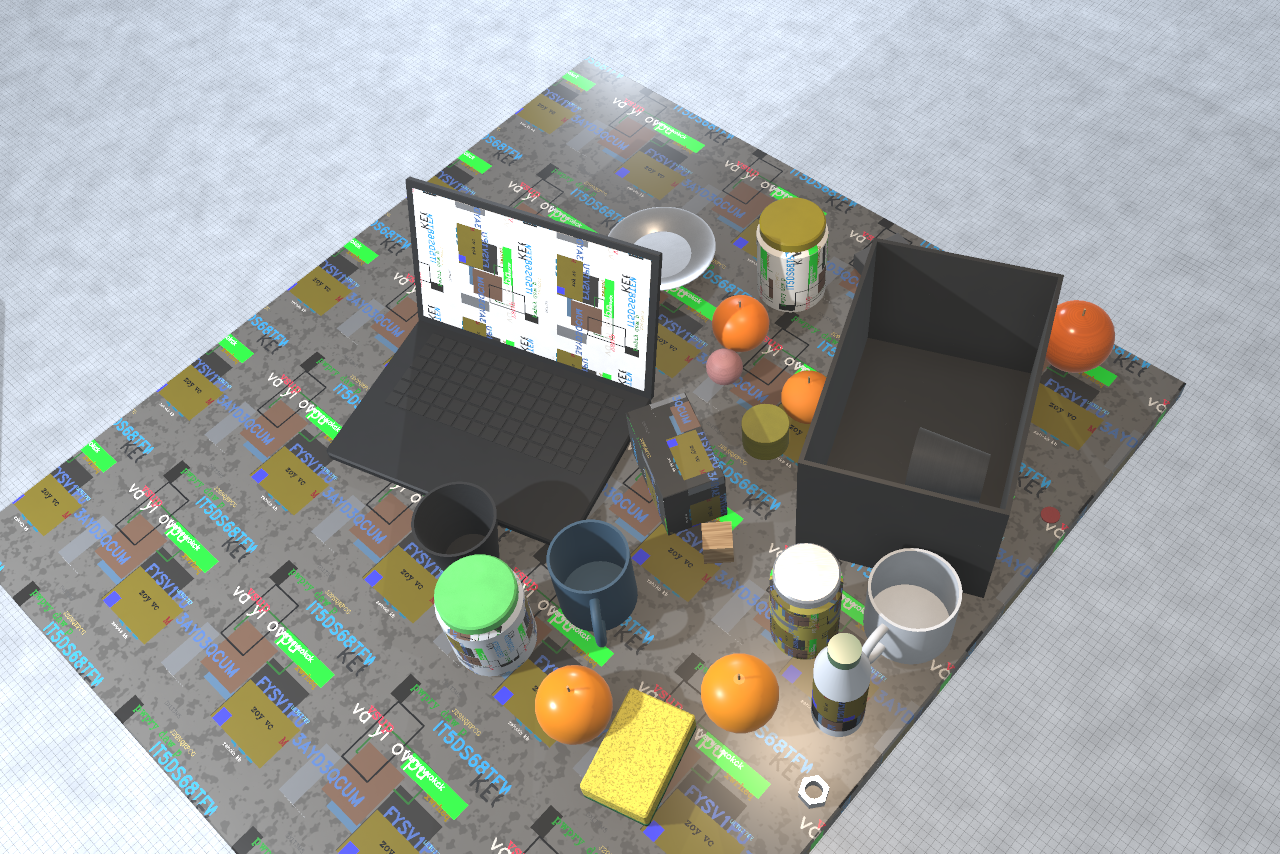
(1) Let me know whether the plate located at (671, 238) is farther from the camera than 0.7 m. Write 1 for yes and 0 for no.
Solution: 1
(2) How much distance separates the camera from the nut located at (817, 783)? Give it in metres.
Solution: 1.17 m
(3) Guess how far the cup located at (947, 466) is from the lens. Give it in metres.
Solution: 1.28 m
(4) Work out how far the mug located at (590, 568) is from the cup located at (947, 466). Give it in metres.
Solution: 0.39 m
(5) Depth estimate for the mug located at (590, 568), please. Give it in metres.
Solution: 1.32 m
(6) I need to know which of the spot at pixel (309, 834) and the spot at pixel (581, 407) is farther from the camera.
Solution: the spot at pixel (581, 407)
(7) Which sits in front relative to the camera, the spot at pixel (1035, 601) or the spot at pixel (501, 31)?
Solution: the spot at pixel (1035, 601)
